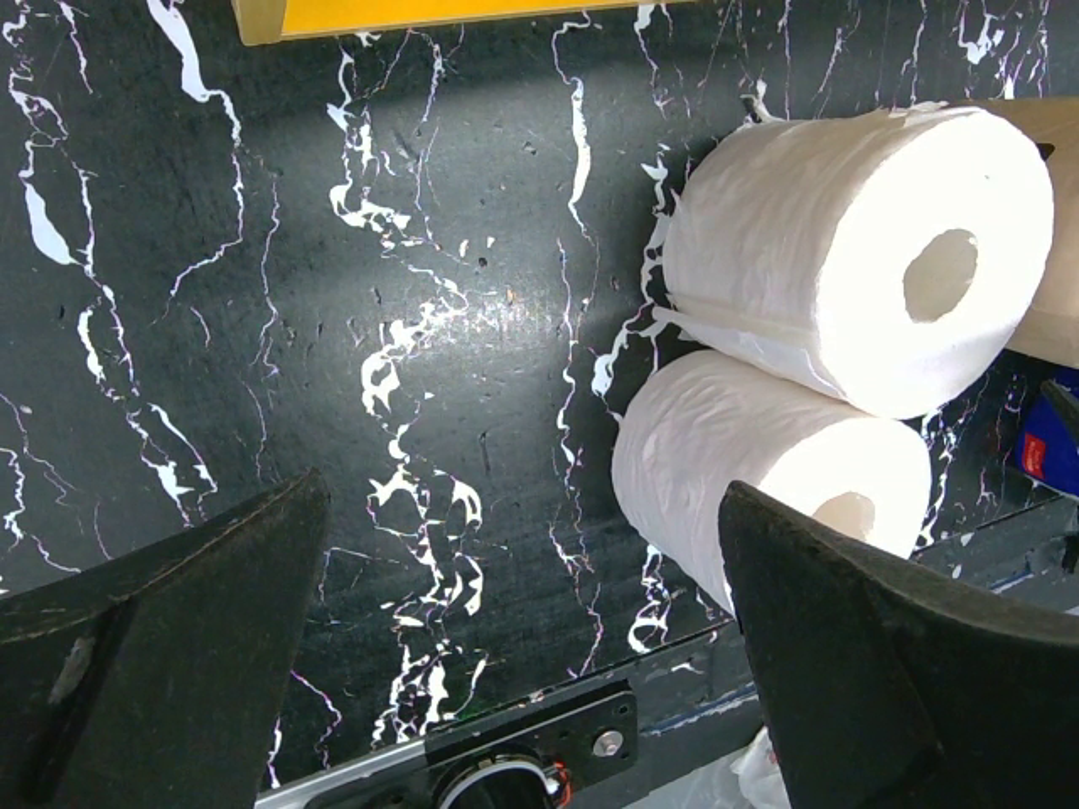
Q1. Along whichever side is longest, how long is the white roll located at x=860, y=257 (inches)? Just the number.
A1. 5.6

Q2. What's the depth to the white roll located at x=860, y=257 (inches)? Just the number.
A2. 8.6

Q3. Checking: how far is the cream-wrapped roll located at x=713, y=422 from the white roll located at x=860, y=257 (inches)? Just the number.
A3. 3.5

